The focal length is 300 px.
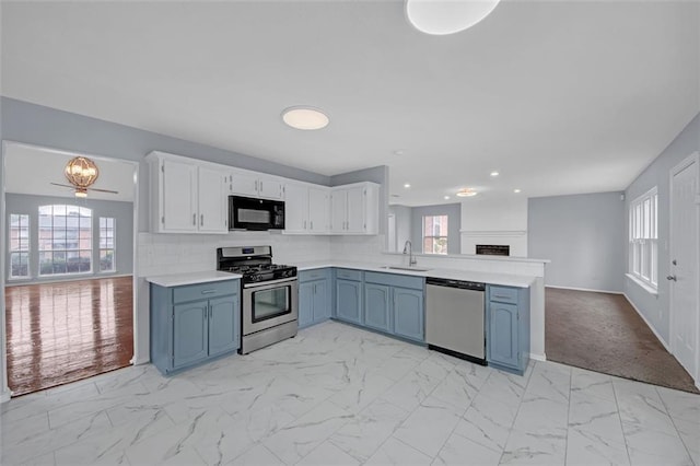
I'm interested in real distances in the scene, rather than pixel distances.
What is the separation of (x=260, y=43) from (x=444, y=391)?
9.64ft

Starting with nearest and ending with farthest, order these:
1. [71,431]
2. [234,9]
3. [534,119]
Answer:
[234,9]
[71,431]
[534,119]

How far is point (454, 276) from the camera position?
3410 mm

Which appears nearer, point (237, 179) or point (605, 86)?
point (605, 86)

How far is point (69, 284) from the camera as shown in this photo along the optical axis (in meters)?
7.55

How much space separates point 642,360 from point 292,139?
14.9 ft

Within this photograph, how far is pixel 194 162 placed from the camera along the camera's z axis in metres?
3.28

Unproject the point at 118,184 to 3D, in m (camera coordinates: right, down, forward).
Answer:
(-5.87, -1.24, 7.57)

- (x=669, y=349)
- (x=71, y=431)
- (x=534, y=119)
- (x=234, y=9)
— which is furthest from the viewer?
(x=669, y=349)

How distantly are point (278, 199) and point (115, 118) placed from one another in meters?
1.92

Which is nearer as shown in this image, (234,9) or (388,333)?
(234,9)

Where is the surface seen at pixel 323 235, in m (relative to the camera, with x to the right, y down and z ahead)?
(-0.47, 0.05, 5.28)

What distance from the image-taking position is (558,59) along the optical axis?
6.07 ft

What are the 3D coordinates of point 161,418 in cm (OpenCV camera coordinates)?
(-139, 136, 219)

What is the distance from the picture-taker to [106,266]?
8.78 meters

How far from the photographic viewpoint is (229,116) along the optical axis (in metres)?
2.78

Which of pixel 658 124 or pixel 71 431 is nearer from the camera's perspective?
pixel 71 431

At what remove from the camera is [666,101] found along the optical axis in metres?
2.43

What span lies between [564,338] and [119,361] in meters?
5.26

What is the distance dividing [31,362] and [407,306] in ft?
13.2

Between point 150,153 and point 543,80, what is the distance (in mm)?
3589

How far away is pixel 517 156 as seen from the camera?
4121mm

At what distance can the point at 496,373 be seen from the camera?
2.92 meters
